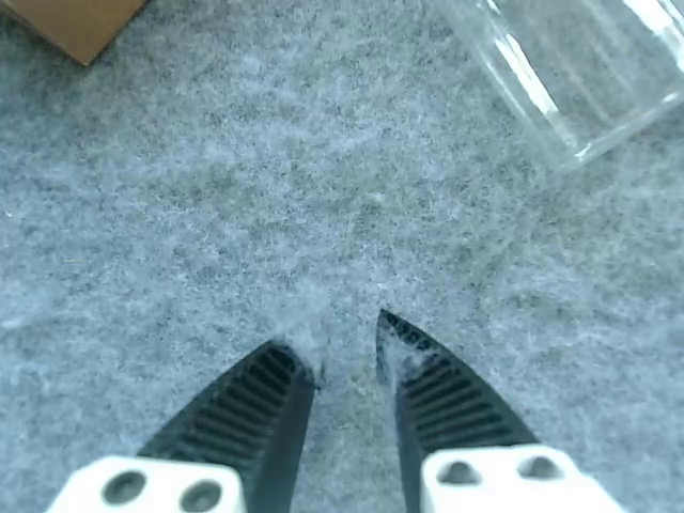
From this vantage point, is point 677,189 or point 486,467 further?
point 677,189

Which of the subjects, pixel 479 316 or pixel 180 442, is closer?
pixel 180 442

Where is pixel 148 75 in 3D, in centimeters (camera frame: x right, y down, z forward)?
(-5.8, -5.4, 14.6)

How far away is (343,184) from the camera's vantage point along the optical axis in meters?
0.138

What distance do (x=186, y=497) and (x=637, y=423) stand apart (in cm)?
11.4

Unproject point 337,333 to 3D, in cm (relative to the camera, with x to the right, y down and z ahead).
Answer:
(-0.1, 2.2, 13.5)

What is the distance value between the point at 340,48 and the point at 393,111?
2.5 centimetres

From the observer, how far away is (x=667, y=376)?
0.415ft

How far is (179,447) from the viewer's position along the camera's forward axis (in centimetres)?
8.6

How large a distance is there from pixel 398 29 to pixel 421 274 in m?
0.071

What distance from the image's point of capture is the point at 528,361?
0.426ft

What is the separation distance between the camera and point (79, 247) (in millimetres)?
144

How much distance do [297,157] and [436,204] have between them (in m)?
0.042

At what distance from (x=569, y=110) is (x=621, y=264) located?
0.146ft

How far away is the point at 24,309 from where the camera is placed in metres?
0.143

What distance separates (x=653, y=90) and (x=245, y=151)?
0.115m

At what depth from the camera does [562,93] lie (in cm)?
13.5

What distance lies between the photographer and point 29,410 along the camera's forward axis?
14.1cm

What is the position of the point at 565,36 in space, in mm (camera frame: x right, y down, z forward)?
(63, -61, 136)

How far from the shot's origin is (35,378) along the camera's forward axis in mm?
141
